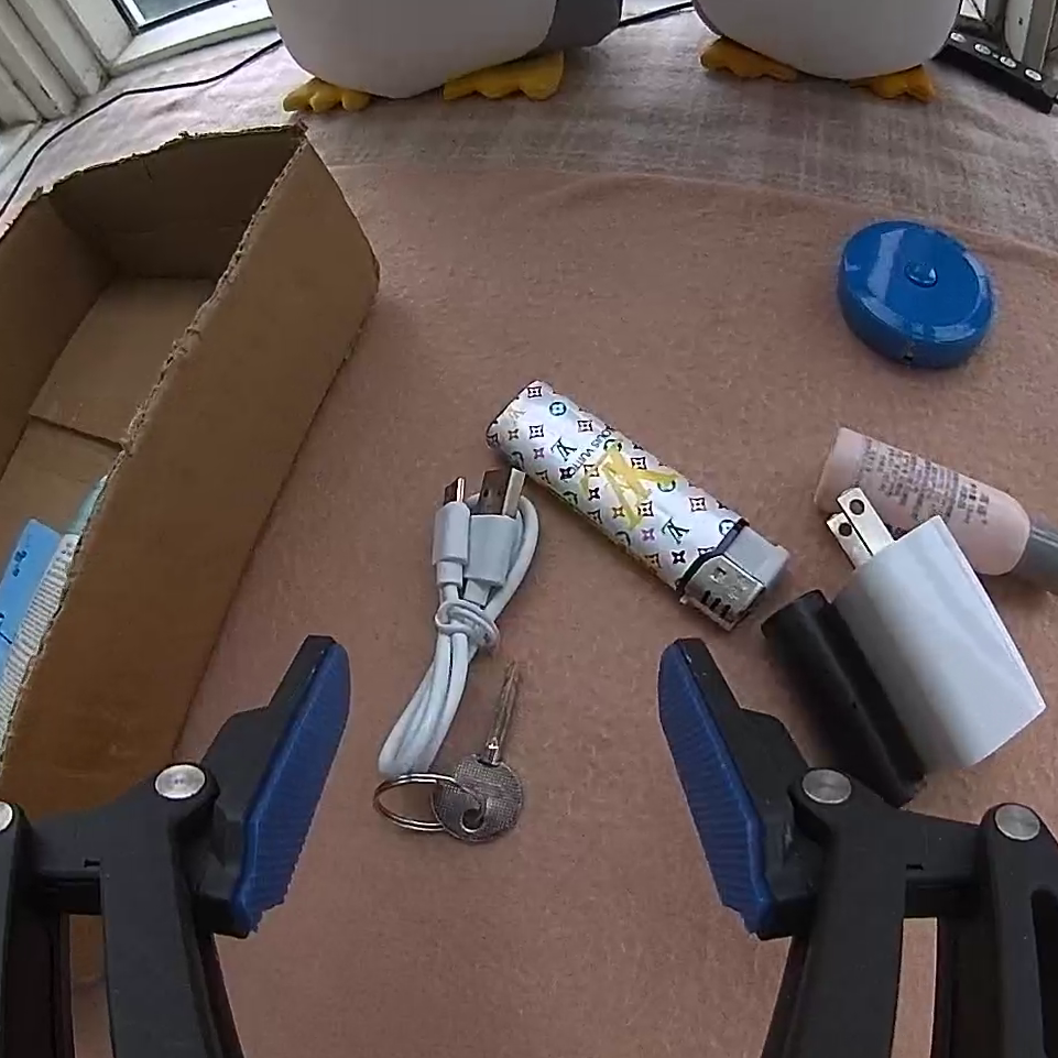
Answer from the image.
**To grab the patterned lighter from the side while staying clear of the pink tube, approach from its right or left side, camera's view?**
Left

**If a banner gradually covered the image from the top down, which of the white charger plug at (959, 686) or the patterned lighter would be hidden first?**
The patterned lighter

**If the white charger plug and the patterned lighter were packed into a tray keeping their left-to-right order from the photo, which end would the patterned lighter go in, right or left?**
Left

**If this scene were split into depth-ordered layers for compositing, would the layer for the white charger plug sit below the layer for the patterned lighter?**
No

**Suppose a lens blur is added that grows stronger with distance from the camera. Which of the patterned lighter or the white charger plug would be less blurred?**
The white charger plug

**To set a cup down right next to the pink tube, which side of the image should it go on, left or right?**
Right

